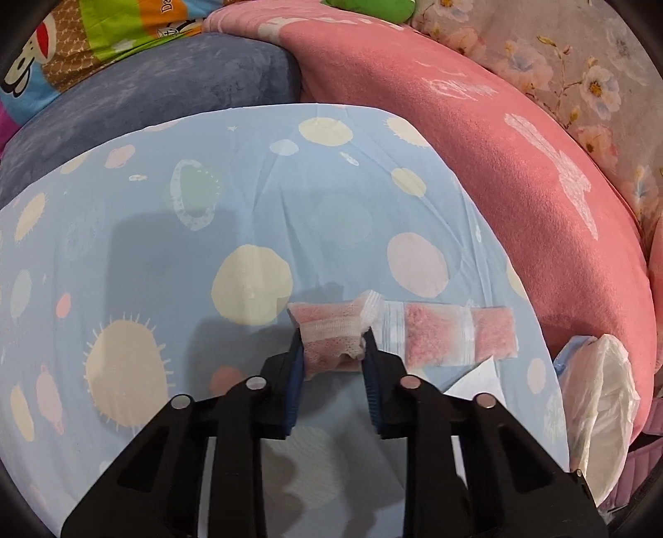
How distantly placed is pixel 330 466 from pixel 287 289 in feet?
0.324

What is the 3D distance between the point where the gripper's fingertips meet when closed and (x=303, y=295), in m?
0.027

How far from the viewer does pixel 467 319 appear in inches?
6.03

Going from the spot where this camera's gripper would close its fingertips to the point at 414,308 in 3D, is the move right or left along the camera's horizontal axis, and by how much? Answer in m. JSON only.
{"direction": "right", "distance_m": 0.050}

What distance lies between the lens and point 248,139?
0.190 meters

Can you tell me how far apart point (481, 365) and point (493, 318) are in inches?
1.51

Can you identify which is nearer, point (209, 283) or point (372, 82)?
point (209, 283)

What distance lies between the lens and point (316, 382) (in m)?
0.119

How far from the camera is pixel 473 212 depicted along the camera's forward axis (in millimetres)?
208

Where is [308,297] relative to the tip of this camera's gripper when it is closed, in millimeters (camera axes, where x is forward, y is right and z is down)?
(8, -13, -19)

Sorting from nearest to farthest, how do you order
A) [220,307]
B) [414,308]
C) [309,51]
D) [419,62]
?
1. [220,307]
2. [414,308]
3. [419,62]
4. [309,51]

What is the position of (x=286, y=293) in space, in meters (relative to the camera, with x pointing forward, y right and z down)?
(0.137, -0.025, 0.013)

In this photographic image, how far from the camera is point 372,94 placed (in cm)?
30.6

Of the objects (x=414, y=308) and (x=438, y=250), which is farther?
(x=438, y=250)

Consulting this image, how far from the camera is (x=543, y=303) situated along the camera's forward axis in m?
0.266

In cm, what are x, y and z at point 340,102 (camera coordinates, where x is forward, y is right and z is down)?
(36.1, 1.3, -27.7)

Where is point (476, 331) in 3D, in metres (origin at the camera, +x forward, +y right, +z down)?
(0.150, 0.098, 0.043)

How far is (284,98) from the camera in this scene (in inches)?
17.66

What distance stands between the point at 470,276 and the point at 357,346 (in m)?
0.113

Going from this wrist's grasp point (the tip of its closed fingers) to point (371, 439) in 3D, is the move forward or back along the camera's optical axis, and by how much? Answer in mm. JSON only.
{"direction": "back", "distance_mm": 20}

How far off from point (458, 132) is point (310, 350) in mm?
295

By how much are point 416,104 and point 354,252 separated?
0.820 feet

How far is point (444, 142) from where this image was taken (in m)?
0.272

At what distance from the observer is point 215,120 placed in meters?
0.197

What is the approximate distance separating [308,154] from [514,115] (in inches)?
15.95

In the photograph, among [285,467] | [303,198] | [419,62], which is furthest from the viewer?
[419,62]
